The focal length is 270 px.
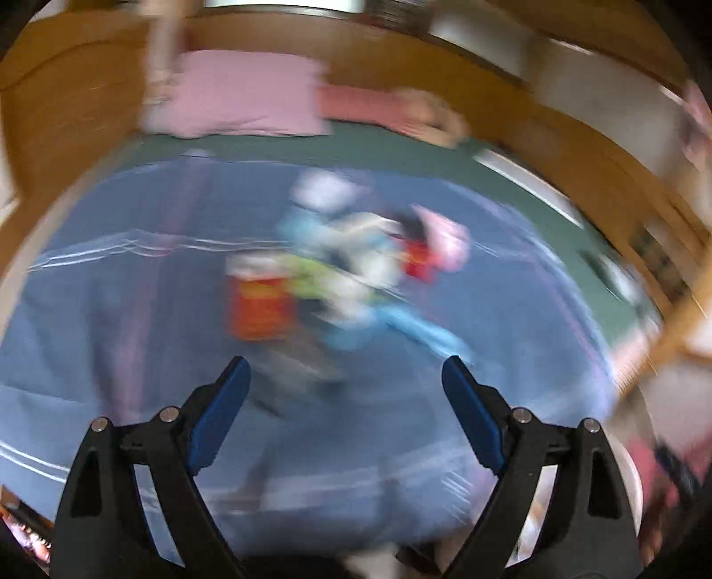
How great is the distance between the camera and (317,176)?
0.410 metres

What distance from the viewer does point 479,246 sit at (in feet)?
1.528

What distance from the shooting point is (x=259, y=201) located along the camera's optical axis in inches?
16.78

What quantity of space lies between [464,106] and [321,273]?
1.570 metres

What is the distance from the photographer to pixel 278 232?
14.97 inches

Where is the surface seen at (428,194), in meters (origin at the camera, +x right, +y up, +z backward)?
(0.187, 0.206, -0.571)

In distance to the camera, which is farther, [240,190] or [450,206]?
[450,206]

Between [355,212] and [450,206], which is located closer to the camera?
[355,212]

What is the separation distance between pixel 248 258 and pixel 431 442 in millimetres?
270

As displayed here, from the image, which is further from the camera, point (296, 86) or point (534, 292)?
point (296, 86)

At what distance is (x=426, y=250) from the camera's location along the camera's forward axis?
351 millimetres

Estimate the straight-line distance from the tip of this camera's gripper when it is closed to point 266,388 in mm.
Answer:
133

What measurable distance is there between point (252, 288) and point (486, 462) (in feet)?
0.776

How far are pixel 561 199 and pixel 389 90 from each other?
1.034 meters

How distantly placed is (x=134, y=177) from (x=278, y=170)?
1.060ft

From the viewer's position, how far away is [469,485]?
0.190 metres

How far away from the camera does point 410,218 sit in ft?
1.569

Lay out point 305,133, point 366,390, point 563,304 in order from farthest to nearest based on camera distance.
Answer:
1. point 305,133
2. point 563,304
3. point 366,390

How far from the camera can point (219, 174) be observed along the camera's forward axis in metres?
0.471

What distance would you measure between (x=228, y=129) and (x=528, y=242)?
0.844 m

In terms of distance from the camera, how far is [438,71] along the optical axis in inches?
42.02

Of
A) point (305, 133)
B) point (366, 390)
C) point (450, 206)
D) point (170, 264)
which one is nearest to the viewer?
point (366, 390)

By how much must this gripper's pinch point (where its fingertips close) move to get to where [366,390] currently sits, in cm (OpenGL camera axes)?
(2.0, -6.3, -11.5)

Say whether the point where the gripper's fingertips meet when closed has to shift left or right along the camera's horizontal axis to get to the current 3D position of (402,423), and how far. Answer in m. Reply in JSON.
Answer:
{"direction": "right", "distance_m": 0.053}

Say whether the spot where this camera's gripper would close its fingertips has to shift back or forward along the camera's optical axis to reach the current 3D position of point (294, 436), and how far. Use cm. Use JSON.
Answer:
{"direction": "forward", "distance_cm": 7.0}

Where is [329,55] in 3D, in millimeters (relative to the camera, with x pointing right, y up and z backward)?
(-75, 1099, -961)

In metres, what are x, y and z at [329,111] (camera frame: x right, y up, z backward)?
(-0.060, 0.643, -0.857)
